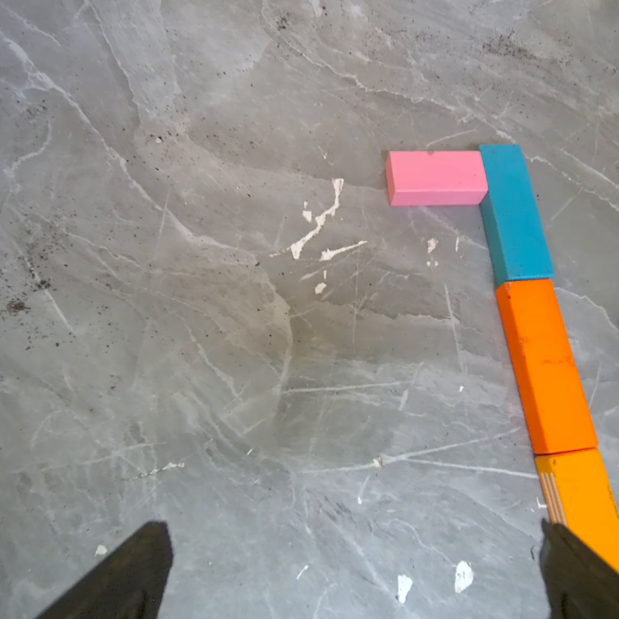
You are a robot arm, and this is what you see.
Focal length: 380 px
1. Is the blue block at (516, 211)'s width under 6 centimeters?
yep
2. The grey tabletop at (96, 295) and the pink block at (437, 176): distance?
20.6 centimeters
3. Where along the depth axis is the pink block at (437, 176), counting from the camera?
23.5 centimeters
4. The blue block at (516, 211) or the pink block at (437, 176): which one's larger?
the blue block
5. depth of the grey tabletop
20.5 centimeters
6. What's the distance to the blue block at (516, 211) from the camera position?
23.4 centimeters
